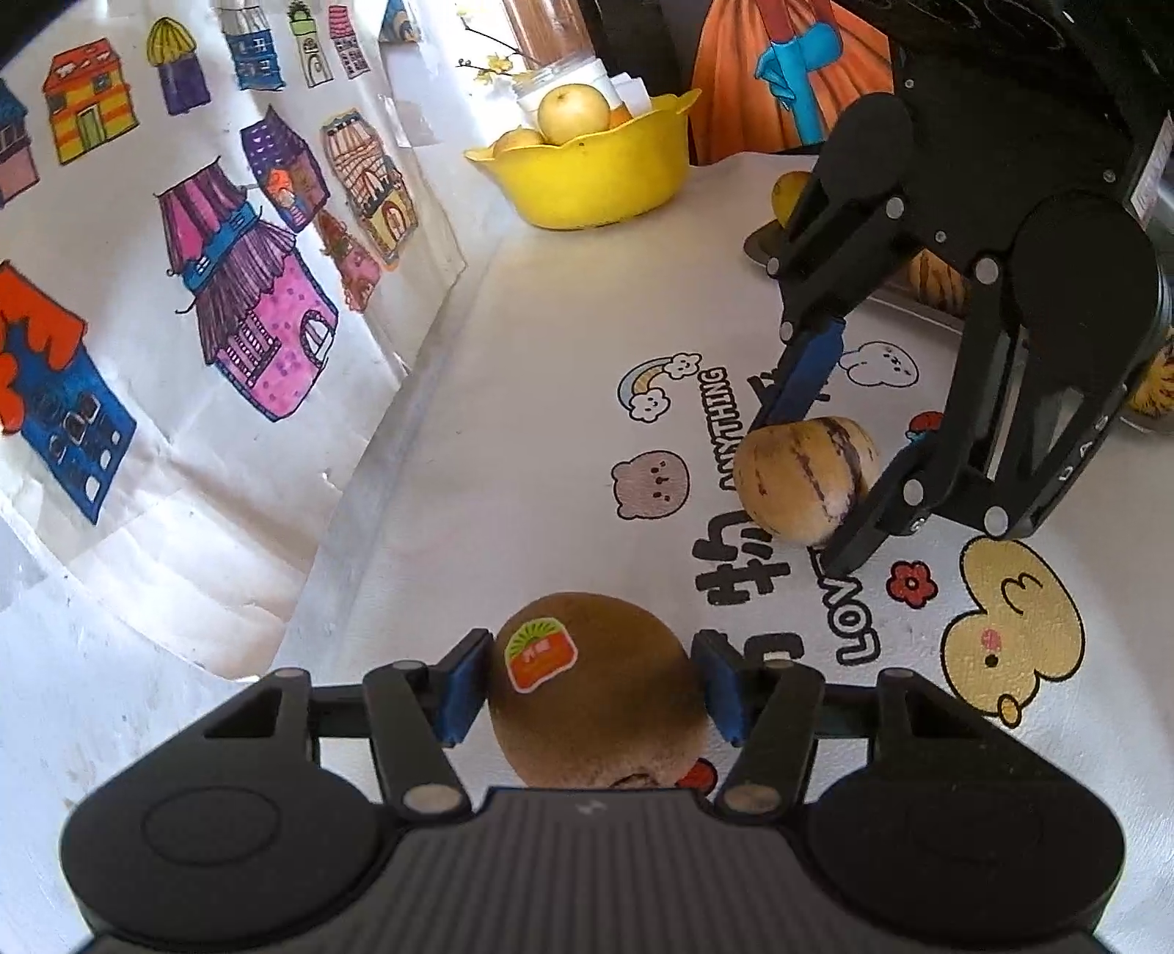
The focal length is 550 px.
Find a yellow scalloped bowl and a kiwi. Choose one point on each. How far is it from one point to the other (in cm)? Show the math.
Yellow scalloped bowl: at (594, 176), depth ~ 38.0 cm
Kiwi: at (596, 690), depth ~ 12.0 cm
Gap across the image ~ 30.9 cm
Depth gap = 38.0 - 12.0 = 26.0 cm
Distance = sqrt(gap across the image**2 + depth gap**2) = sqrt(30.9**2 + 26.0**2) = 40.4 cm
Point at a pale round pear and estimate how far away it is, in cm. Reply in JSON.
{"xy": [572, 112], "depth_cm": 32.1}
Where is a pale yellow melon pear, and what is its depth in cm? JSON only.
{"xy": [806, 479], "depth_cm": 15.6}
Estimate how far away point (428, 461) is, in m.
0.28
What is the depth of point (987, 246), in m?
0.10
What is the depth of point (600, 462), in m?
0.24
